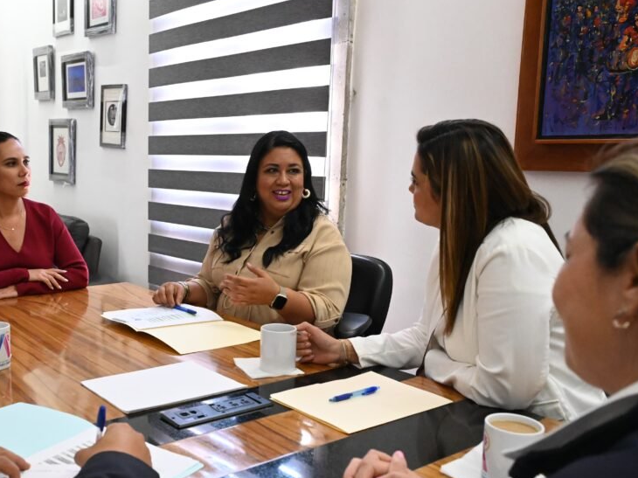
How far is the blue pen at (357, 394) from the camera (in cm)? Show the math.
Edge pixels: (329, 401), (379, 388)
Physical size across the view ≈ 11.0 cm
Apparent size = √((379 − 329)² + (401 − 388)²) = 52 px
Focal length ≈ 650 px
Distance = focal length × physical size ÷ apparent size = 650 × 11.0 ÷ 52 = 137.5 cm
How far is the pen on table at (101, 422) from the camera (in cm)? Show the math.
Edge pixels: (100, 405), (100, 438)
Physical size across the view ≈ 5.5 cm
Apparent size = 438 − 405 = 33 px
Distance = focal length × physical size ÷ apparent size = 650 × 5.5 ÷ 33 = 108.3 cm
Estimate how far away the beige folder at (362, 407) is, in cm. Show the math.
Edge pixels: (271, 395), (451, 402)
Physical size across the view ≈ 37.0 cm
Apparent size = √((451 − 271)² + (402 − 395)²) = 180 px
Distance = focal length × physical size ÷ apparent size = 650 × 37.0 ÷ 180 = 133.6 cm
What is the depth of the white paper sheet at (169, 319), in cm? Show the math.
Edge pixels: (109, 321), (212, 311)
Physical size across the view ≈ 32.8 cm
Apparent size = √((212 − 109)² + (321 − 311)²) = 103 px
Distance = focal length × physical size ÷ apparent size = 650 × 32.8 ÷ 103 = 207.0 cm
